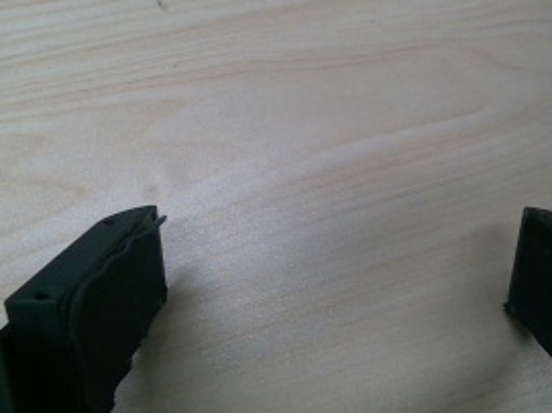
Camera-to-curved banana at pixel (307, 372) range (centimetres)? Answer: Curved banana not visible
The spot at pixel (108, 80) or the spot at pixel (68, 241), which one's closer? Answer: The spot at pixel (68, 241)
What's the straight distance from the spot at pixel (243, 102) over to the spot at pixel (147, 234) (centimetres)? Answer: Approximately 6.3 centimeters
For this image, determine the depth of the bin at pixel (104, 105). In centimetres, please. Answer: No bin visible
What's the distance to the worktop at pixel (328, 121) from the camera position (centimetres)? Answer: Approximately 12.9 centimeters
